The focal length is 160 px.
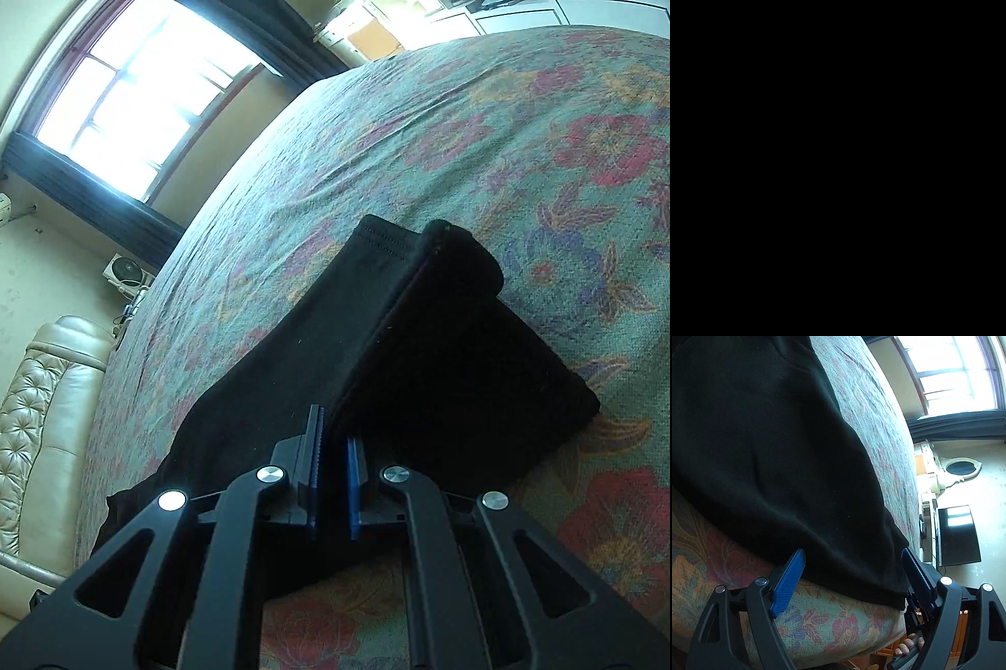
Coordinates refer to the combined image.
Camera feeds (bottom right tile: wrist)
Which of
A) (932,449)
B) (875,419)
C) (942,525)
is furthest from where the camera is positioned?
(932,449)

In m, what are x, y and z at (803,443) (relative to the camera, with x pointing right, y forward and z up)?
(-0.035, 0.144, 0.058)

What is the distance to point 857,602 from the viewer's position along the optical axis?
19.7cm

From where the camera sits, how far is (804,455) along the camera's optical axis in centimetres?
14.3

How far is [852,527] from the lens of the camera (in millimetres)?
186

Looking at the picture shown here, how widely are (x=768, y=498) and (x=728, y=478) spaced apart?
3.4cm

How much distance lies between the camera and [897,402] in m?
1.102

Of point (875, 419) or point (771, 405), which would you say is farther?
point (875, 419)

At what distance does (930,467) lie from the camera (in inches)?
85.56

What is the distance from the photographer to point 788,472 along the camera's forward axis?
12.7 cm

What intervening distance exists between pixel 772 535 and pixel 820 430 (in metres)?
0.117

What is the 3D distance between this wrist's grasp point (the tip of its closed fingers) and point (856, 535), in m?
0.061

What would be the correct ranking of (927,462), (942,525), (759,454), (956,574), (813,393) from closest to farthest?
1. (759,454)
2. (813,393)
3. (956,574)
4. (942,525)
5. (927,462)

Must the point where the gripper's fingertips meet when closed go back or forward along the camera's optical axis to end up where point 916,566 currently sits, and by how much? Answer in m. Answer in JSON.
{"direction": "back", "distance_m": 0.042}

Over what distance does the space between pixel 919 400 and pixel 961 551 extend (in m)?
2.768

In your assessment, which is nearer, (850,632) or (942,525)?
(850,632)

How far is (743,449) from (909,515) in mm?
623

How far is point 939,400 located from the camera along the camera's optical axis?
216.9 cm

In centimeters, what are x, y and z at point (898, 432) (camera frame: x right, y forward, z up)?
(31.0, 74.0, 38.3)

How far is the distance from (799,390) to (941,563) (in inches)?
73.57

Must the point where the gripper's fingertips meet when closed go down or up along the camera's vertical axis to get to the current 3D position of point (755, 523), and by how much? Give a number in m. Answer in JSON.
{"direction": "up", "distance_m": 0.026}

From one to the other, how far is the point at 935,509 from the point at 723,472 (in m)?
2.371

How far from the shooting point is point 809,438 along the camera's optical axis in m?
0.151

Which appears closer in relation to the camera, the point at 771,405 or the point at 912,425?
the point at 771,405

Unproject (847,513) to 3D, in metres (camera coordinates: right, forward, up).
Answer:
(0.010, 0.181, -0.012)

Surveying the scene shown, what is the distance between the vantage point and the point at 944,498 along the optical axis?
2139 millimetres

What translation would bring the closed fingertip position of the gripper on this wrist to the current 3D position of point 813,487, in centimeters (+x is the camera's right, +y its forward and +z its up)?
(-3.6, 1.9, 5.3)
